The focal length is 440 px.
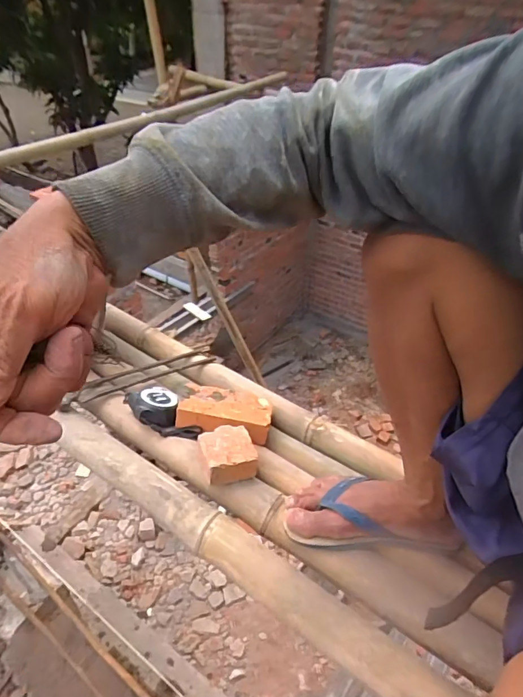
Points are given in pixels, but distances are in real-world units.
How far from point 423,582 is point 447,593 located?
0.096ft

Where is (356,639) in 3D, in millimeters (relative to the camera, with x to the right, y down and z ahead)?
(113, 348, 526)

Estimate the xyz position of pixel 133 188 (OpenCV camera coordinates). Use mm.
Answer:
(-81, -102, 278)

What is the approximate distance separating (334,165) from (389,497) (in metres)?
0.440

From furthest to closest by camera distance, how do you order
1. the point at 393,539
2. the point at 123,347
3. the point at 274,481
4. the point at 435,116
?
the point at 123,347 → the point at 274,481 → the point at 393,539 → the point at 435,116

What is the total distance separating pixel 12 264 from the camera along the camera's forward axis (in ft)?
0.728

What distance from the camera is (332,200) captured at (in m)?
0.351

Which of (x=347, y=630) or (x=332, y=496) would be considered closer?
(x=347, y=630)

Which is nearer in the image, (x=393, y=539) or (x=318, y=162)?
(x=318, y=162)

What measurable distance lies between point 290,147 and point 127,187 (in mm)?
120

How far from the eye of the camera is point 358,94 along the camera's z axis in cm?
31.6

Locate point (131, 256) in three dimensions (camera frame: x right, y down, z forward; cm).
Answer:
(-8.8, -6.3, 29.9)

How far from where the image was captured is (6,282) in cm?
21.6

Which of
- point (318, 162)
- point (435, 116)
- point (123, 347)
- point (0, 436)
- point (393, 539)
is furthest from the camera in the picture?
point (123, 347)

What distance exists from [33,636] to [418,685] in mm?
589

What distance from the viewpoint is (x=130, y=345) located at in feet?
3.241

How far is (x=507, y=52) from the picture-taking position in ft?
0.802

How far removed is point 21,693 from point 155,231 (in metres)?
0.855

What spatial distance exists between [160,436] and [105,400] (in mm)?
143

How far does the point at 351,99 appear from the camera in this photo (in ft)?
1.035

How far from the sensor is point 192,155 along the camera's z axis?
0.299 metres

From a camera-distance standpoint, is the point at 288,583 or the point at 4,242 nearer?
the point at 4,242

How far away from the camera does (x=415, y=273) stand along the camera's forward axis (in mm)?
350
